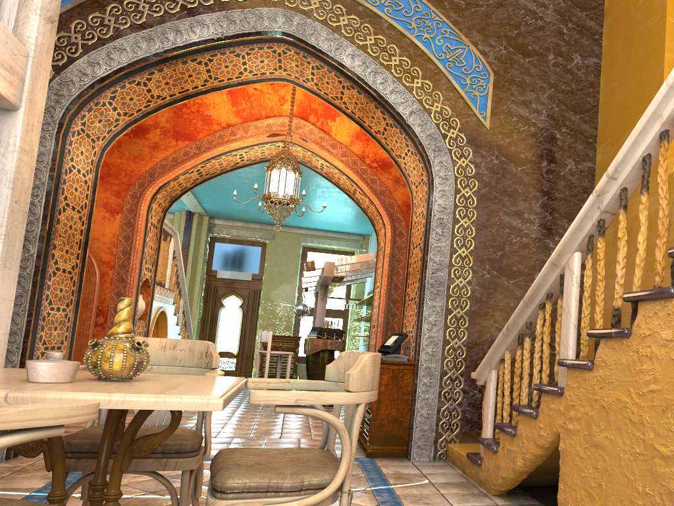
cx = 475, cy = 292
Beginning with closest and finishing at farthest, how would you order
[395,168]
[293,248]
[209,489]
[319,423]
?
[209,489]
[319,423]
[395,168]
[293,248]

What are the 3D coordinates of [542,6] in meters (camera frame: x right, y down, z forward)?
(0.81, -3.52, 6.90)

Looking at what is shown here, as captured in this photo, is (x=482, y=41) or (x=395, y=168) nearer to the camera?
(x=482, y=41)

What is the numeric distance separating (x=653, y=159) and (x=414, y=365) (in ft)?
12.2

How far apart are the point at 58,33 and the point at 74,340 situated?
3099 millimetres

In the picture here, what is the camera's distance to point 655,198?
18.7 ft

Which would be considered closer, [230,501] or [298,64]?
[230,501]

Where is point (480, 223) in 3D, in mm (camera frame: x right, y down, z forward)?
(86, -800, 6458)

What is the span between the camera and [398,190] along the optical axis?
9.46 m

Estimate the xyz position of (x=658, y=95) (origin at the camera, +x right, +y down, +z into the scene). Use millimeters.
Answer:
(963, -1042, 2952)

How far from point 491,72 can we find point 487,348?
3.24 meters

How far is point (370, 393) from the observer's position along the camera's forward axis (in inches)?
97.2

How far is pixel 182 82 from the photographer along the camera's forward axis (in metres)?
6.21

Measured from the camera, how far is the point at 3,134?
10.9 feet

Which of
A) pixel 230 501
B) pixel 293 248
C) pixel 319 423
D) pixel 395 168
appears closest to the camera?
pixel 230 501

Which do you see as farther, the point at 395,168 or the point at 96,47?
the point at 395,168

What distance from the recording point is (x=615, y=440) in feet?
10.0

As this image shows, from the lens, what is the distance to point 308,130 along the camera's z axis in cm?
893

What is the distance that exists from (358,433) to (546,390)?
175 cm

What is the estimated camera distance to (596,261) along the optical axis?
264 inches

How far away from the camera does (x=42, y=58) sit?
11.5ft

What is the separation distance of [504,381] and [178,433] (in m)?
2.61

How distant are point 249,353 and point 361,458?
11299mm
